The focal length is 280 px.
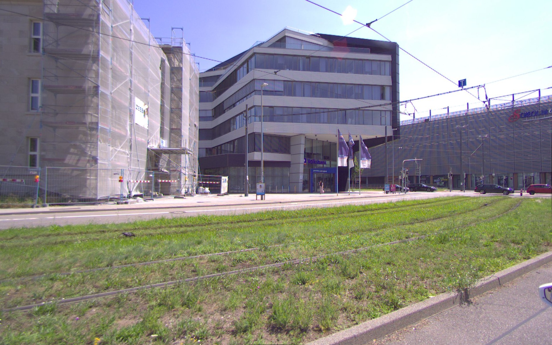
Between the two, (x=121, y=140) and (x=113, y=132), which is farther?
(x=121, y=140)

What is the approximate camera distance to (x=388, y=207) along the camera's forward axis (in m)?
15.3

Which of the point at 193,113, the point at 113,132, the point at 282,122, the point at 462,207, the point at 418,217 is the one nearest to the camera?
the point at 418,217

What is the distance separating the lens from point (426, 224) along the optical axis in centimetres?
911

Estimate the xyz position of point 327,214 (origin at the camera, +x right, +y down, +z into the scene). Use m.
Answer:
(2.12, 1.64, 12.01)

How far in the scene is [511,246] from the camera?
5.74 meters

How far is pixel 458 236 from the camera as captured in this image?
6.96 meters

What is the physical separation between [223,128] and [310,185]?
18.9 m

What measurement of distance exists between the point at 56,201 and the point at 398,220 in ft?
55.8

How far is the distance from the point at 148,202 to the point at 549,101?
99.3 meters

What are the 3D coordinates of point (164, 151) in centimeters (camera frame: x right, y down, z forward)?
(-1055, -205, 2629)

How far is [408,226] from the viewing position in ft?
28.4

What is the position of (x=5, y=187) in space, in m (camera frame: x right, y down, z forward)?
(-16.41, 0.74, 17.06)

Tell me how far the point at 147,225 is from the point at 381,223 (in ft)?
25.3

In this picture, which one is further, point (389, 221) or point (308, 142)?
point (308, 142)

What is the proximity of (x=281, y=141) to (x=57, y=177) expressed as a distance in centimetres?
2915

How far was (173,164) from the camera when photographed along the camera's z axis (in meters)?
26.3

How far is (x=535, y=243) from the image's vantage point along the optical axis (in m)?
6.08

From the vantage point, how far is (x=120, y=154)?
22.2m

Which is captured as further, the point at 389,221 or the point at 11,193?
the point at 11,193

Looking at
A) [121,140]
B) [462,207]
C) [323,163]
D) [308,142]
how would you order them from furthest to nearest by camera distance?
[323,163]
[308,142]
[121,140]
[462,207]

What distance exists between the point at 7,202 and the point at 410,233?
18.4 metres

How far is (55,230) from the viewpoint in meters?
7.91
